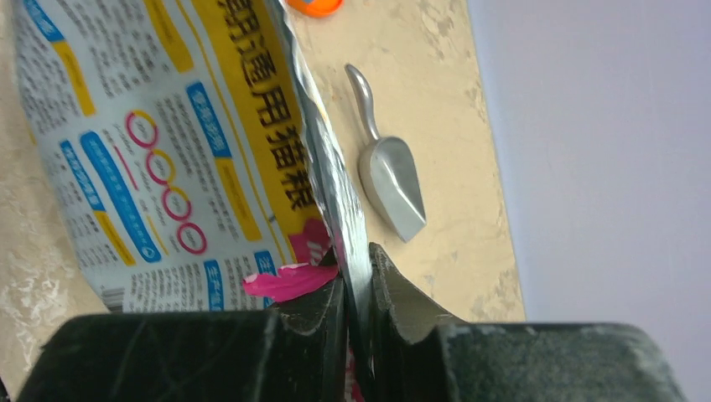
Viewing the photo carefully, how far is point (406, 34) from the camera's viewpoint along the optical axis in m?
0.54

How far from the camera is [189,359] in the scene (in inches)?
1.22

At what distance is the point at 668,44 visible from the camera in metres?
0.49

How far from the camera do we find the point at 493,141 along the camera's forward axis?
2.239 ft

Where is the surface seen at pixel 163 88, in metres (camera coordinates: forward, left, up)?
(0.155, 0.086, 0.051)

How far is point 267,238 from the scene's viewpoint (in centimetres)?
15.4

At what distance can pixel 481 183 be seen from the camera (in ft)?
2.14

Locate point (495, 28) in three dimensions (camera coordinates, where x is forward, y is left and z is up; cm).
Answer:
(64.6, -23.9, 31.7)

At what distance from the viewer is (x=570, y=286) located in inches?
26.85

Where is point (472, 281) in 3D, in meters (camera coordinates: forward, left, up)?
(0.626, -0.190, -0.130)

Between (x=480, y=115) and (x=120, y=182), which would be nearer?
(x=120, y=182)

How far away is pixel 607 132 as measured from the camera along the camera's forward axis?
57.1cm

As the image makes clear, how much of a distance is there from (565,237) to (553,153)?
0.513 ft

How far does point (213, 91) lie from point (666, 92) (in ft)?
2.03

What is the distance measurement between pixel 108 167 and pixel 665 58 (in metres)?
0.66

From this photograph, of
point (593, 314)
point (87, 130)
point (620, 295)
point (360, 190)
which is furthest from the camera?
point (593, 314)

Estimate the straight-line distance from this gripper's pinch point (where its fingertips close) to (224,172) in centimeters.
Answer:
7.0

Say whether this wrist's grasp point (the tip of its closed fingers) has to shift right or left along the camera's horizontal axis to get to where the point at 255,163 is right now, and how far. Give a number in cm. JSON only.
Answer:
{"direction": "left", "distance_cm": 4.1}

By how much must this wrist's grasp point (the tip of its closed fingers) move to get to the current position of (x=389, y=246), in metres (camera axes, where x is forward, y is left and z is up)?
(0.355, -0.039, -0.030)

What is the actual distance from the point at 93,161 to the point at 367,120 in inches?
12.05

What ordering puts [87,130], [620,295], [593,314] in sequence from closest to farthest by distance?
[87,130] < [620,295] < [593,314]

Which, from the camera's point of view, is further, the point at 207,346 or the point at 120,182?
the point at 120,182

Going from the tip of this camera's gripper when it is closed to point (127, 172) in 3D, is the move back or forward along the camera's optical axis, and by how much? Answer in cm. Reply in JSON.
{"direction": "forward", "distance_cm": 2.8}

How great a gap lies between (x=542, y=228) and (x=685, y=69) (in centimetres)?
32.0

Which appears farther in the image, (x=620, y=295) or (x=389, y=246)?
(x=620, y=295)

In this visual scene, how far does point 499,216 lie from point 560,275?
0.17m

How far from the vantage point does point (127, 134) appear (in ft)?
0.56
